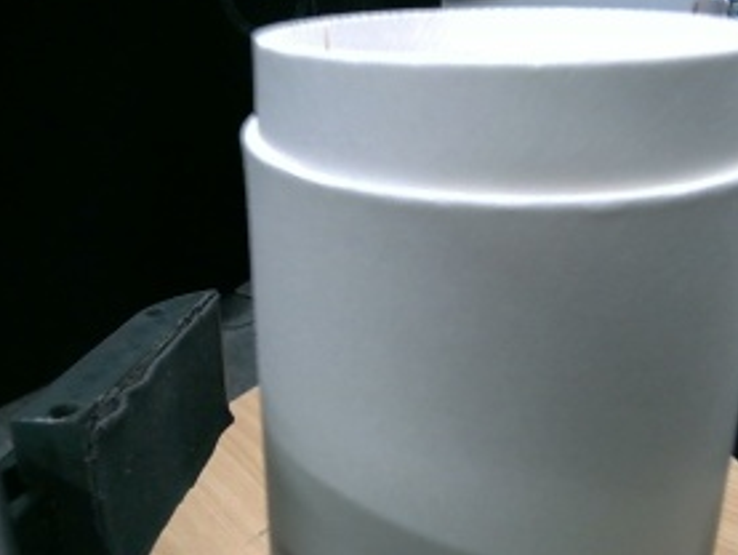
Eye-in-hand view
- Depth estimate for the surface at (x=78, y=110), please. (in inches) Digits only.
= 44.1
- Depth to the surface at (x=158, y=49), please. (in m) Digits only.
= 1.200
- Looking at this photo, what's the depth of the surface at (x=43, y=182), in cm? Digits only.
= 110.6
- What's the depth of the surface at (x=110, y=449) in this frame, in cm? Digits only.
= 6.7
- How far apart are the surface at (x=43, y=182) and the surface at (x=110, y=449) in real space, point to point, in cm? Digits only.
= 119.6
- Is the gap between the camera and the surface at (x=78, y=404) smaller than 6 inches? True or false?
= True
